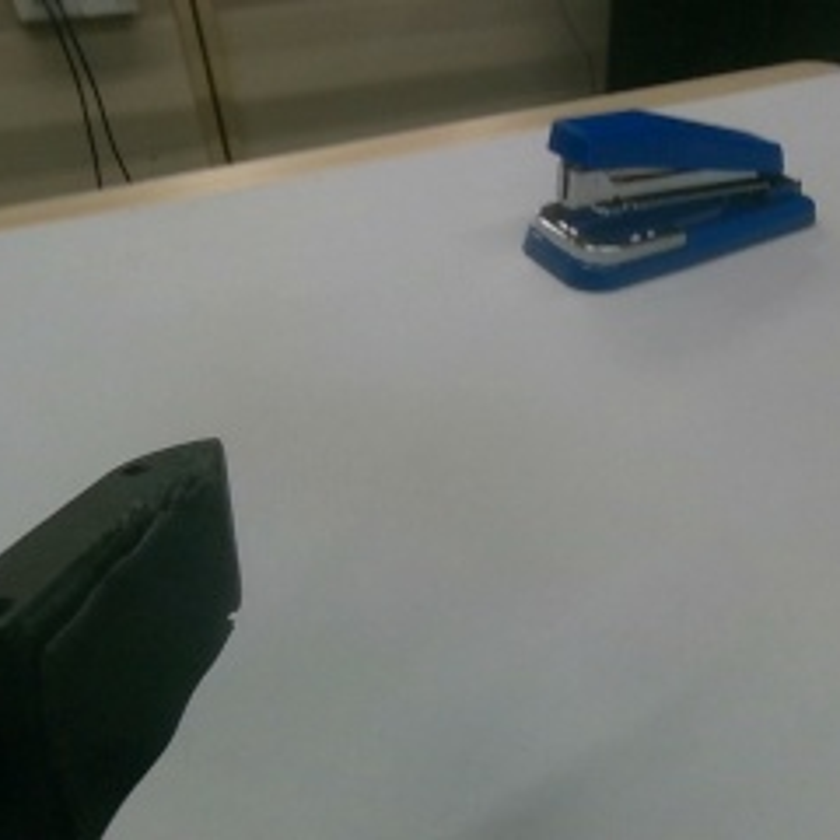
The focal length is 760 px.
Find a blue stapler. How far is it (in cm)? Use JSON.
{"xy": [680, 194], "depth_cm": 31.6}
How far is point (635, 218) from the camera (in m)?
0.31
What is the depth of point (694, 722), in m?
0.16
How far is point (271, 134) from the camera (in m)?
1.46
